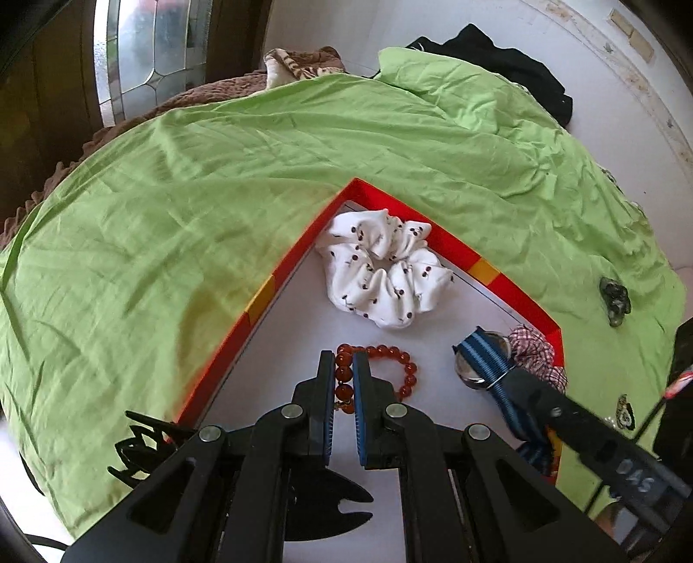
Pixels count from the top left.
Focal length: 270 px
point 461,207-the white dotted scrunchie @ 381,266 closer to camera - the white dotted scrunchie @ 381,266
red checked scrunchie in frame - yes
